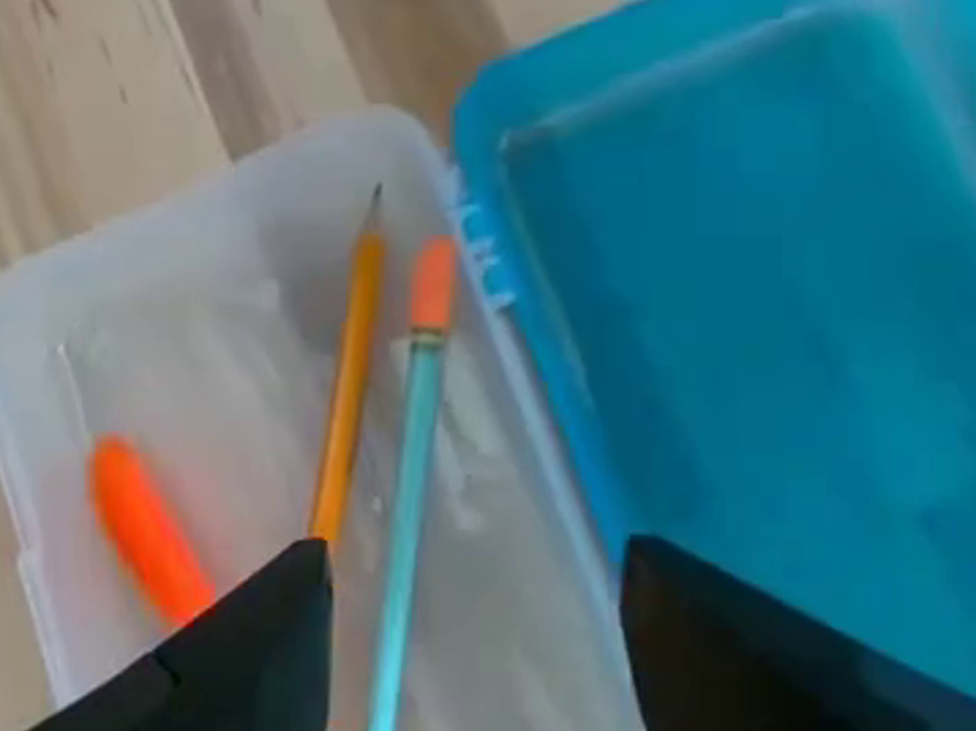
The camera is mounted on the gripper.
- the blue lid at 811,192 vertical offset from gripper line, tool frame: up by 3.0cm
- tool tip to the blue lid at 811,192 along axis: 14.7cm
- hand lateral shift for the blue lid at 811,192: right by 9.8cm
